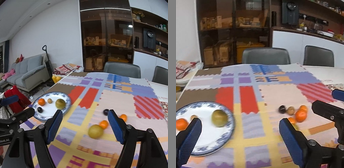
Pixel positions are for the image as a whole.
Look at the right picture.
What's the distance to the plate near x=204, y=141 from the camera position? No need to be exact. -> approx. 25 cm
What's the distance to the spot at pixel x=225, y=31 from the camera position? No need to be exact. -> approx. 121 cm
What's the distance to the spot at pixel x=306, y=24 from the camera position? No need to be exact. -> approx. 155 cm
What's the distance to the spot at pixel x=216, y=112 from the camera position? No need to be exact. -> approx. 29 cm
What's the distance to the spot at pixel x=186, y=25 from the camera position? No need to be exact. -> approx. 120 cm
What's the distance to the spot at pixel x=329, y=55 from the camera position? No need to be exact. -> approx. 99 cm
